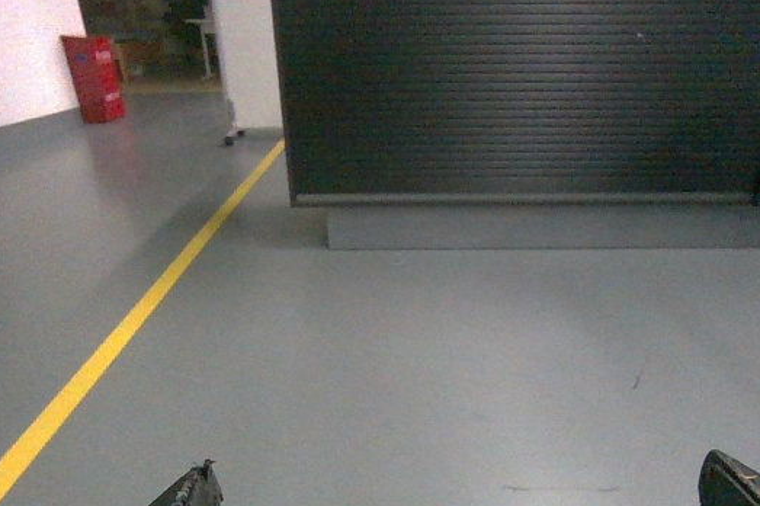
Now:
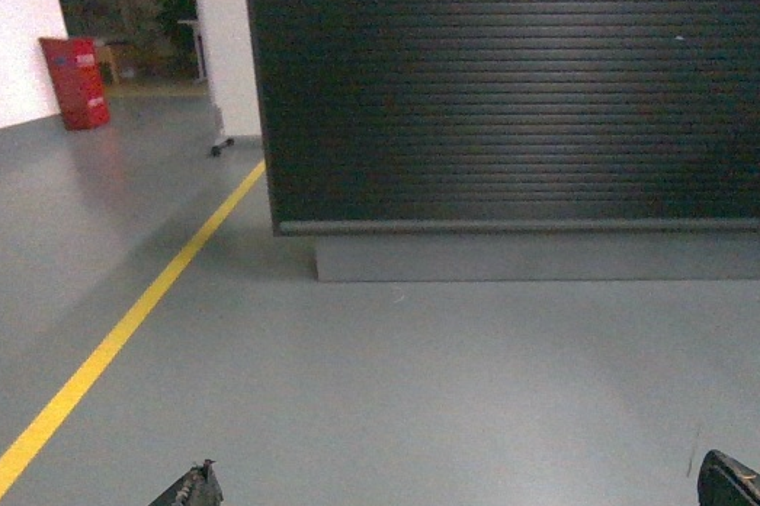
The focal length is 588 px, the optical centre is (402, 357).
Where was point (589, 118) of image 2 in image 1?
[566, 104]
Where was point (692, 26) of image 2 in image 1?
[652, 25]
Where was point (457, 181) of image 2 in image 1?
[452, 158]
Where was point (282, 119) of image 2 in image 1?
[302, 105]
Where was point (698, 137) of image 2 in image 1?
[660, 120]
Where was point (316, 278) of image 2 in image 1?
[327, 246]
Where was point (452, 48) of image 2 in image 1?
[448, 43]
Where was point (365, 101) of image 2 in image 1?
[374, 88]
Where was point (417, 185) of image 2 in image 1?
[418, 162]
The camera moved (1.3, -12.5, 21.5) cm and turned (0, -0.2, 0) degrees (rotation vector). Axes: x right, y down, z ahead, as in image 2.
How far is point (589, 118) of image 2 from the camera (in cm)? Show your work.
In image 1: (566, 104)
Lens distortion: small
Without the rotation = (566, 104) rotated by (0, 0.2, 0) degrees = (568, 104)
Shift in x = 568 - 589 = -21 px
Pixels from centre = 568 - 402 = 166 px
Depth = (focal length · move right - pixels from centre · move ahead) / shift = (588 · 1.3 - 166 · 21.5) / (-21) = (764.4 - 3569) / (-21) = -2804.6 / (-21) = 133.6 cm
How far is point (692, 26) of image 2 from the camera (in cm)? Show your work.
In image 1: (652, 25)
Lens distortion: small
Without the rotation = (652, 25) rotated by (0, 0.2, 0) degrees = (654, 25)
Shift in x = 654 - 692 = -38 px
Pixels from centre = 654 - 402 = 252 px
Depth = (focal length · move right - pixels from centre · move ahead) / shift = (588 · 1.3 - 252 · 21.5) / (-38) = (764.4 - 5418) / (-38) = -4653.6 / (-38) = 122.5 cm
